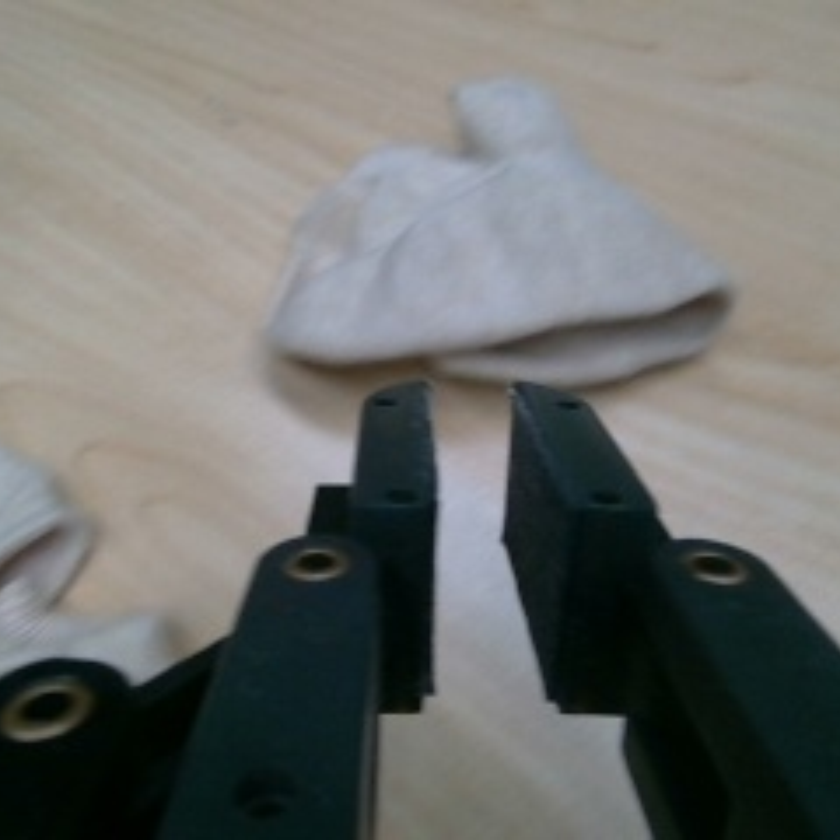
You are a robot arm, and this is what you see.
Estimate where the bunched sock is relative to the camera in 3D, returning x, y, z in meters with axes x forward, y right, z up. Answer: 0.167, 0.020, 0.038
